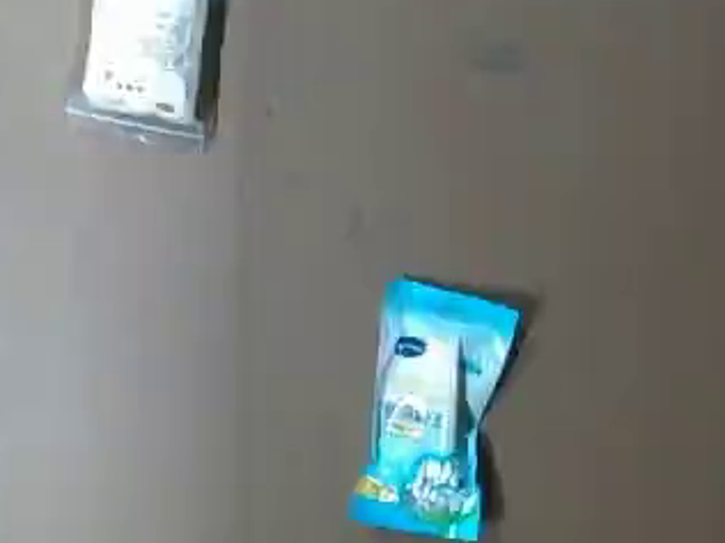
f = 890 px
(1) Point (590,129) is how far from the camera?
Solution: 60.4 centimetres
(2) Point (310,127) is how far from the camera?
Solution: 61.7 centimetres
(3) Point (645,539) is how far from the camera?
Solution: 61.9 centimetres
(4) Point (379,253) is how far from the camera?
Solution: 61.9 centimetres
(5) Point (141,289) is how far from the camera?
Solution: 63.2 centimetres
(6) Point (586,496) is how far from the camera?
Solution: 62.0 centimetres
